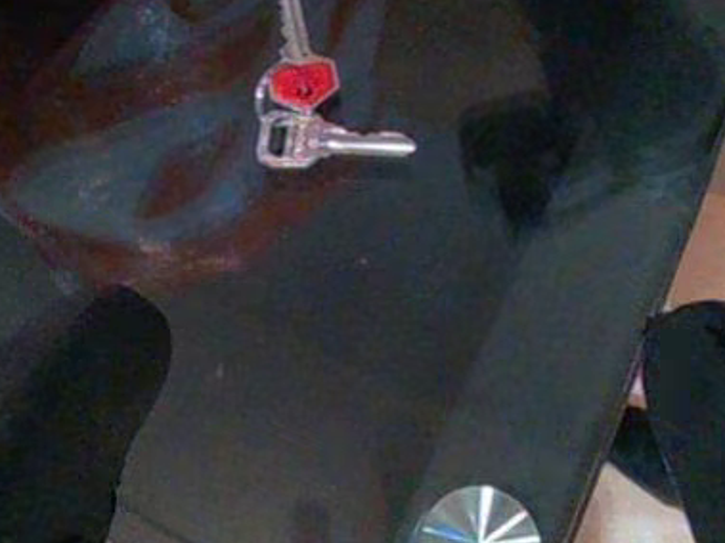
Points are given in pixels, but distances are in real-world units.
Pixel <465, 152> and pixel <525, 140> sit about 0.018 m from each other.
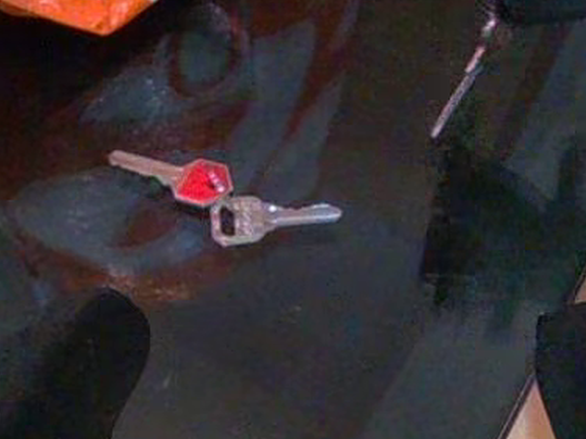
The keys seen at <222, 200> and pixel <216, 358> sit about 0.059 m from each other.
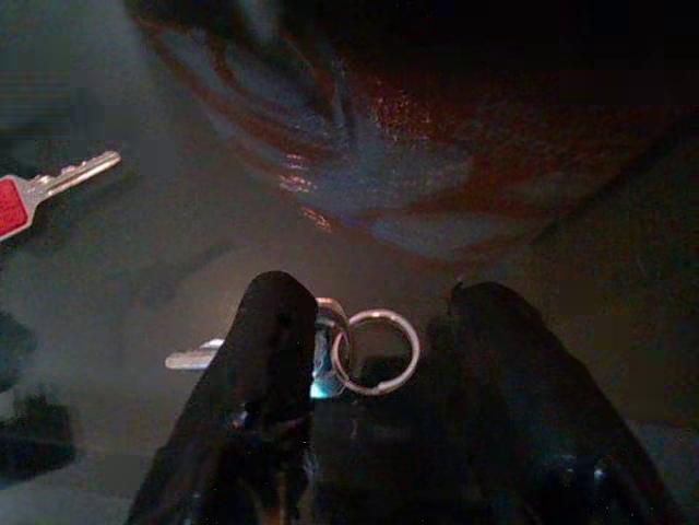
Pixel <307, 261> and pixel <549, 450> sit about 0.087 m from each other.
